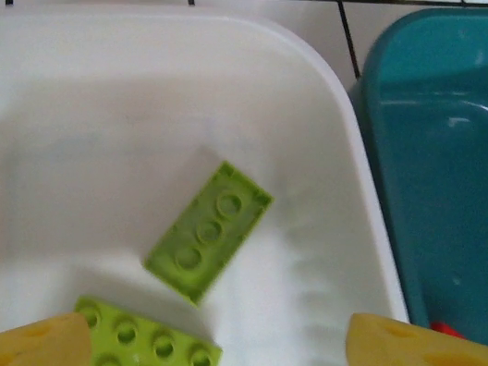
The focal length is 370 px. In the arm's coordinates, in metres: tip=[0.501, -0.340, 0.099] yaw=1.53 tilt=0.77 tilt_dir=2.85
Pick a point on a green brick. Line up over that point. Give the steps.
Green brick: at (195, 250)
Going straight down, the gripper lands at: (174, 317)
Offset right in the picture ≈ 0.006 m
Offset up in the picture ≈ 0.029 m
Picture right, in the arm's axes = (cos(yaw), sin(yaw)) = (cos(1.53), sin(1.53)) = (0.041, 0.999)
Picture up, in the arm's axes = (-sin(yaw), cos(yaw)) = (-0.999, 0.041)
Move = offset right × picture right + offset up × picture up = 0.006 × (0.041, 0.999) + 0.029 × (-0.999, 0.041) = (-0.029, 0.007) m
Goal = tip + move = (0.501, -0.340) + (-0.029, 0.007) = (0.472, -0.333) m
Length of the move = √((-0.029)² + 0.007²) = 0.030 m
Lined up before moving (within 0.02 m)? 0.030 ≥ 0.02, so no
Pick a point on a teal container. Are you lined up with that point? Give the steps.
Teal container: at (429, 96)
Going straight down, the gripper lands at: (174, 317)
Offset right in the picture ≈ 0.149 m
Offset up in the picture ≈ 0.126 m
Picture right, in the arm's axes = (cos(yaw), sin(yaw)) = (cos(1.53), sin(1.53)) = (0.041, 0.999)
Picture up, in the arm's axes = (-sin(yaw), cos(yaw)) = (-0.999, 0.041)
Move = offset right × picture right + offset up × picture up = 0.149 × (0.041, 0.999) + 0.126 × (-0.999, 0.041) = (-0.120, 0.154) m
Goal = tip + move = (0.501, -0.340) + (-0.120, 0.154) = (0.381, -0.186) m
Length of the move = √((-0.120)² + 0.154²) = 0.195 m
Lined up (within 0.02 m)? 0.195 ≥ 0.02, so no
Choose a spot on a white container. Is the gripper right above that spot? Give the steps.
White container: at (74, 126)
Going straight down, the gripper lands at: (174, 317)
Offset right in the picture ≈ -0.053 m
Offset up in the picture ≈ 0.089 m
Picture right, in the arm's axes = (cos(yaw), sin(yaw)) = (cos(1.53), sin(1.53)) = (0.041, 0.999)
Picture up, in the arm's axes = (-sin(yaw), cos(yaw)) = (-0.999, 0.041)
Move = offset right × picture right + offset up × picture up = -0.053 × (0.041, 0.999) + 0.089 × (-0.999, 0.041) = (-0.091, -0.049) m
Goal = tip + move = (0.501, -0.340) + (-0.091, -0.049) = (0.410, -0.389) m
Length of the move = √((-0.091)² + (-0.049)²) = 0.103 m
Lined up (within 0.02 m)? 0.103 ≥ 0.02, so no
